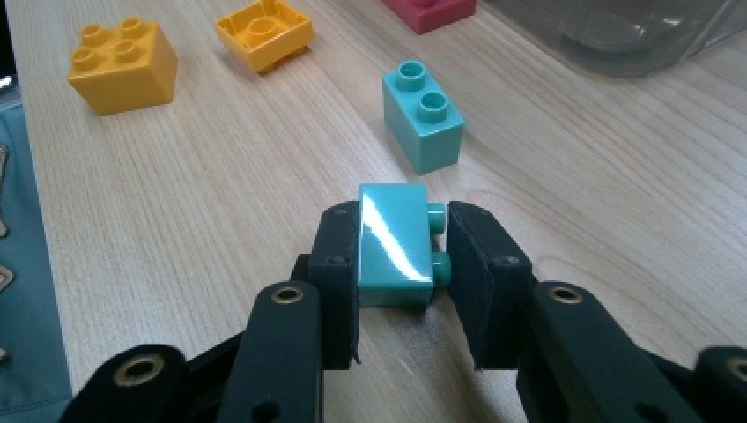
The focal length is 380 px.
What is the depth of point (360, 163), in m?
0.135
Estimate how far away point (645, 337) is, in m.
0.098
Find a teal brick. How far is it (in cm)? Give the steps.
Location: (423, 118)
Opposite edges: (396, 71), (450, 163)
Apparent size = sqrt((450 - 396)^2 + (163 - 71)^2) = 107 px
Real size: about 3.5 cm
Distance = focal length * real size / apparent size = 380 * 3.5 / 107 = 12.4 cm
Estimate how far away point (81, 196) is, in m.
0.137
